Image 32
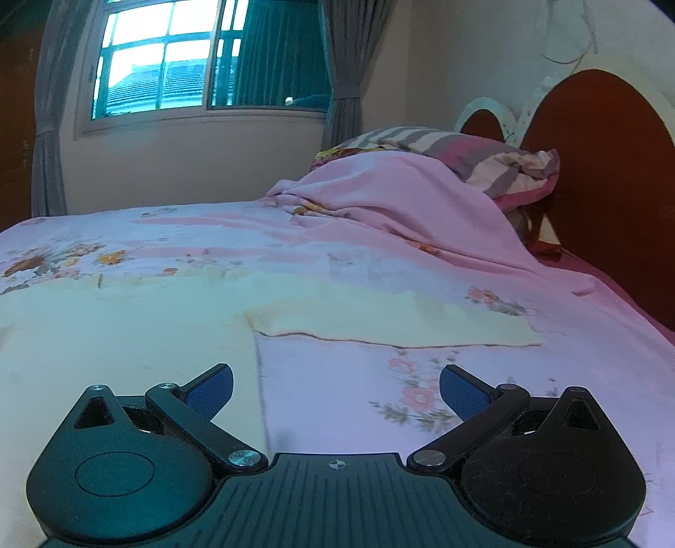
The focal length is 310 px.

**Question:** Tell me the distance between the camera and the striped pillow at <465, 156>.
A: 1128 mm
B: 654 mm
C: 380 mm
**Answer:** B

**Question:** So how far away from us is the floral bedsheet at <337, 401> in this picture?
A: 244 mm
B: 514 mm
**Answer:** A

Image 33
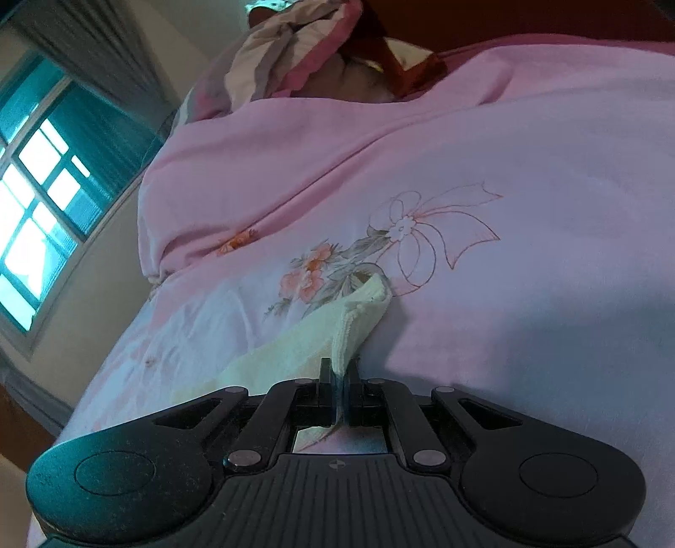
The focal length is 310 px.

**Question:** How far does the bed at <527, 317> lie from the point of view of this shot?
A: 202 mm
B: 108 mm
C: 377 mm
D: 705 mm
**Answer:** B

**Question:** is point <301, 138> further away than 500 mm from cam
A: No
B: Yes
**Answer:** A

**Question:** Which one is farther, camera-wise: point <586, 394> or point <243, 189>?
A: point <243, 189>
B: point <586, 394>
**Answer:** A

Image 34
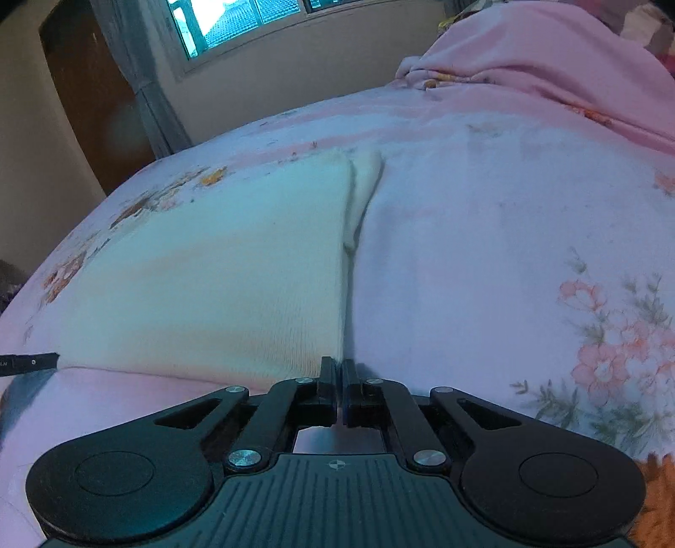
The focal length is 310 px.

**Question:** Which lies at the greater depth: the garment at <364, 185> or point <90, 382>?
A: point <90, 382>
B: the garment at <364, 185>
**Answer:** B

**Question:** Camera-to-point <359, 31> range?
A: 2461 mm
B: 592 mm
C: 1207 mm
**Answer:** C

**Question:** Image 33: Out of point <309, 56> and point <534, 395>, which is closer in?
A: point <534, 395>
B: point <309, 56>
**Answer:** A

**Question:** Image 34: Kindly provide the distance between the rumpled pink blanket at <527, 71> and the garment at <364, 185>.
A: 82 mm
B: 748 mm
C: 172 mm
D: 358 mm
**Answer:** D

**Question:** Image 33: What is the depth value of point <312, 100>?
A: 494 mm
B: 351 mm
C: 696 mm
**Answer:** B

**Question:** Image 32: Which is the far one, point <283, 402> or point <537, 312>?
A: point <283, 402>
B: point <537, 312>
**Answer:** B

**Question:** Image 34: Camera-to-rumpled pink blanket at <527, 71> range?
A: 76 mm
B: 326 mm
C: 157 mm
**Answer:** B

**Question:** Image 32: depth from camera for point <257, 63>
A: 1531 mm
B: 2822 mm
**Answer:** A

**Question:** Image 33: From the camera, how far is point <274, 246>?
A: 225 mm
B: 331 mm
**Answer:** B

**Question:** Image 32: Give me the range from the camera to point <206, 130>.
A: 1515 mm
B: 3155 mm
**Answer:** A

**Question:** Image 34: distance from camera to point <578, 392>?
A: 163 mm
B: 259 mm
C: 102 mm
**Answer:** C

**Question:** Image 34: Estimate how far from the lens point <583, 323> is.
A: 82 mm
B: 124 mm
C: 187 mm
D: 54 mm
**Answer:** B

